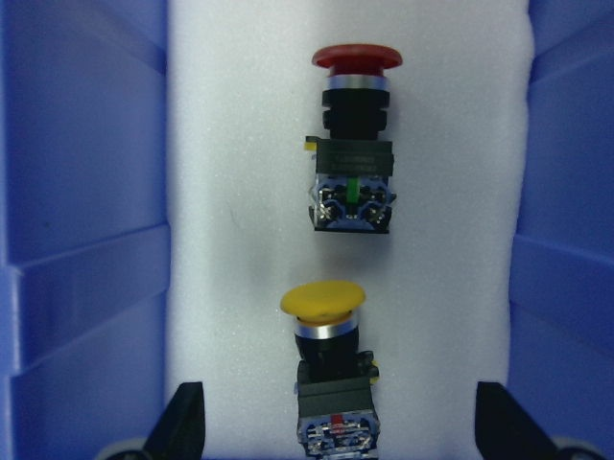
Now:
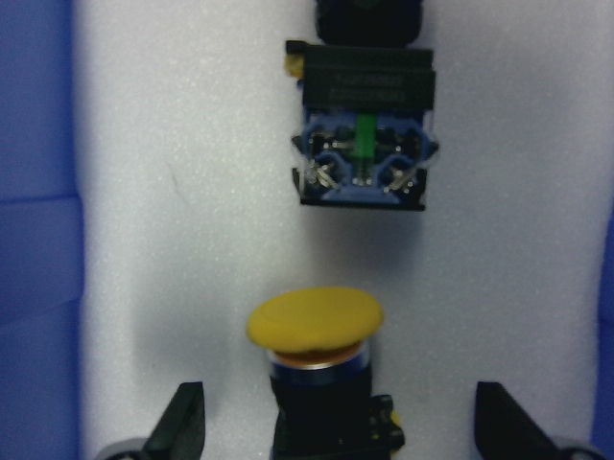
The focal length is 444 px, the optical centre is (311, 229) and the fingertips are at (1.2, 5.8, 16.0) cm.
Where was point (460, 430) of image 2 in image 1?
[420, 376]
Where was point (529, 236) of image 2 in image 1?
[461, 247]
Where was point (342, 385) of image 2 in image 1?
[340, 339]
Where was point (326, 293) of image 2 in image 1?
[329, 284]
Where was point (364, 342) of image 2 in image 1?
[353, 313]
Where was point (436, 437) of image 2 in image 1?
[404, 380]
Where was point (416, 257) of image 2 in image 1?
[388, 261]
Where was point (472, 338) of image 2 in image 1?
[426, 313]
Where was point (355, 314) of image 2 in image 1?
[347, 297]
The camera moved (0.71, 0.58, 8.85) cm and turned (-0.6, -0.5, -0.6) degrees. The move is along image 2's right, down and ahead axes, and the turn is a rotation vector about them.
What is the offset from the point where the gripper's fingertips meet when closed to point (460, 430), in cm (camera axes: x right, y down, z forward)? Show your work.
Match in image 1: (420, 376)
Lens distortion: small
Corrected for the turn = (420, 376) rotated by (0.6, 0.5, 0.6) degrees = (422, 372)
Shift in y = 372 - 430 = -58 px
Pixels from centre = 372 - 229 = 143 px
Depth = (focal length × move down - pixels from centre × move ahead) / shift = (444 × 0.58 - 143 × 8.85) / (-58) = (257.52 - 1265.55) / (-58) = -1008.03 / (-58) = 17.4 cm
Right of the camera = (x - centre x) × depth / focal length = (460 - 311) × 17.4 / 444 = 5.8 cm
Down from the camera = (y - centre y) × depth / focal length = (430 - 229) × 17.4 / 444 = 7.9 cm
Offset = (right, down, depth) - fingertips = (5.8, 7.9, 17.4) - (1.2, 5.8, 16.0) = (4.6, 2.1, 1.4) cm
Between the fingers? no
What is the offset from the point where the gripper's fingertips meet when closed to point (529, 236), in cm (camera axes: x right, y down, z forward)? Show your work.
Match in image 1: (461, 247)
Lens distortion: small
Corrected for the turn = (461, 247) rotated by (0.6, 0.5, 0.6) degrees = (465, 244)
Shift in x = 465 - 529 = -64 px
Pixels from centre = 465 - 311 = 154 px
Depth = (focal length × move right - pixels from centre × move ahead) / shift = (444 × 0.71 - 154 × 8.85) / (-64) = (315.24 - 1362.9) / (-64) = -1047.66 / (-64) = 16.4 cm
Right of the camera = (x - centre x) × depth / focal length = (529 - 311) × 16.4 / 444 = 8.1 cm
Down from the camera = (y - centre y) × depth / focal length = (236 - 229) × 16.4 / 444 = 0.3 cm
Offset = (right, down, depth) - fingertips = (8.1, 0.3, 16.4) - (1.2, 5.8, 16.0) = (6.9, -5.5, 0.4) cm
Between the fingers? no
